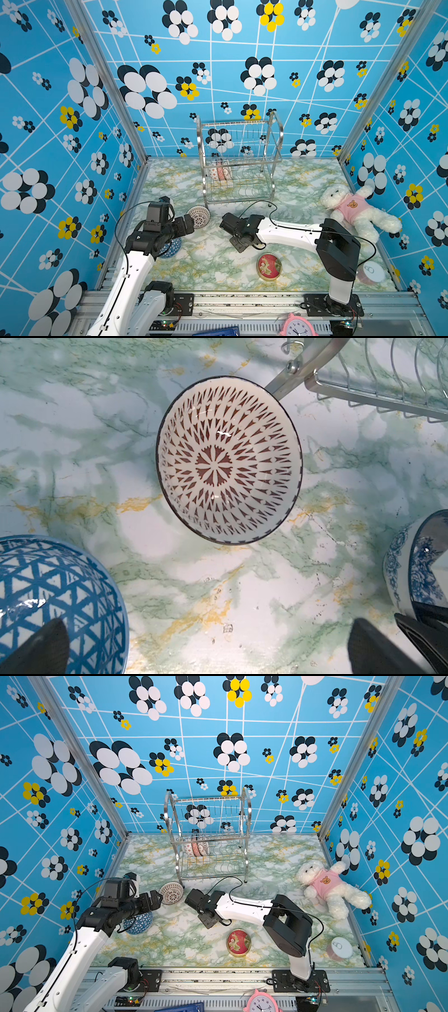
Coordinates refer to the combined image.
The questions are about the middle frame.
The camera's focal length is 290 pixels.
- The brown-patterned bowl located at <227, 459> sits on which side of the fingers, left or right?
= right
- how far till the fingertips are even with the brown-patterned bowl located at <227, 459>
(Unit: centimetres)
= 17.0
